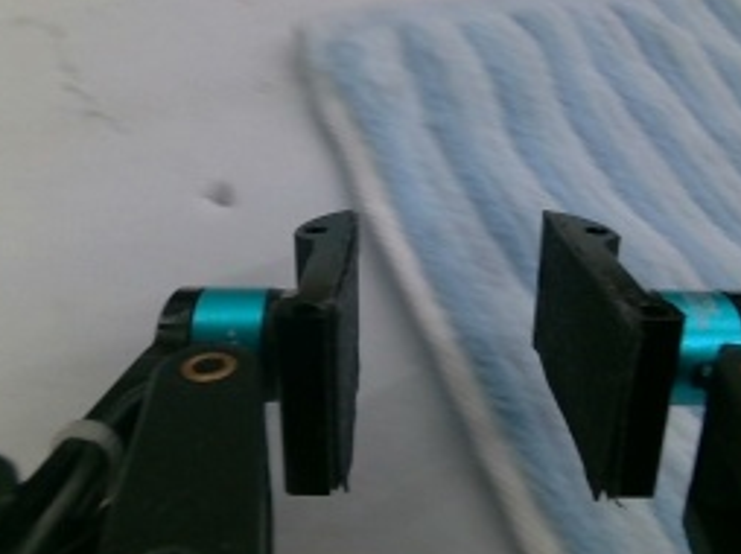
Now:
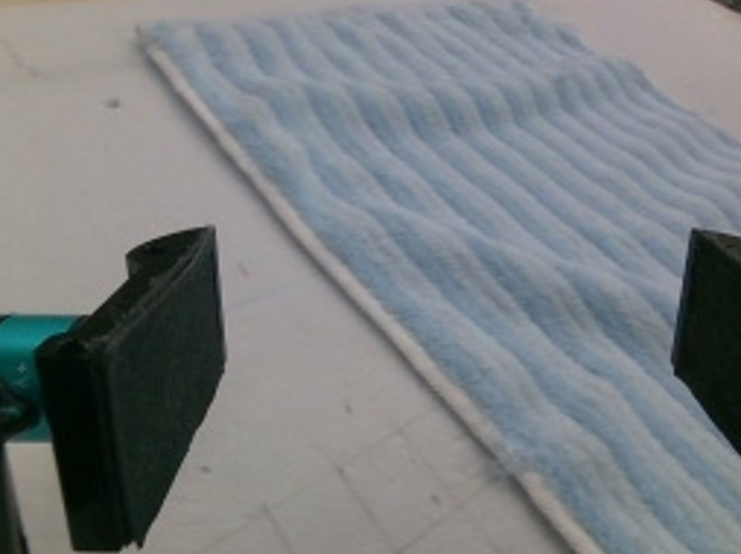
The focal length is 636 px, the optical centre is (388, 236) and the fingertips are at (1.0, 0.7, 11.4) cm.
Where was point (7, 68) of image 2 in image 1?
[52, 98]
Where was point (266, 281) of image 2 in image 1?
out of view
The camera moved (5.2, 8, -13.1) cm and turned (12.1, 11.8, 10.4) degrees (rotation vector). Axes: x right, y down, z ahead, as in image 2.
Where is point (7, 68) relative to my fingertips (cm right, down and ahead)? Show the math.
In image 1: (52, 98)
Lens distortion: small
With the camera's turn undone = (52, 98) rotated by (-12.1, -11.8, -10.4) degrees = (-142, 308)
Parallax in y = 308 - 68 = 240 px
Pixels from centre = 308 - 236 = 72 px
Depth = (focal length · move down - pixels from centre · move ahead) / parallax = (636 · 8 - 72 · (-13.1)) / 240 = (5088 - (-943.2)) / 240 = 6031.2 / 240 = 25.1 cm
Right of the camera ≈ -15.2 cm
Down from the camera ≈ -6.7 cm
From the fingertips = (right, down, depth) - fingertips = (-15.2, -6.7, 25.1) - (1.0, 0.7, 11.4) = (-16.2, -7.4, 13.7) cm
Between the fingers? no
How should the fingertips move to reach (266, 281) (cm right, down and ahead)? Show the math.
In image 1: out of view, so can't triangulate
Estimated depth ≈ 19.4 cm
Right of the camera = (x - centre x) · depth / focal length = (266 - 388) · 19.4 / 636 = -3.7 cm
Down from the camera = (y - centre y) · depth / focal length = (281 - 236) · 19.4 / 636 = 1.4 cm
From the fingertips = (right, down, depth) - fingertips = (-3.7, 1.4, 19.4) - (1.0, 0.7, 11.4) = (-4.7, 0.7, 8.0) cm
Between the fingers? no
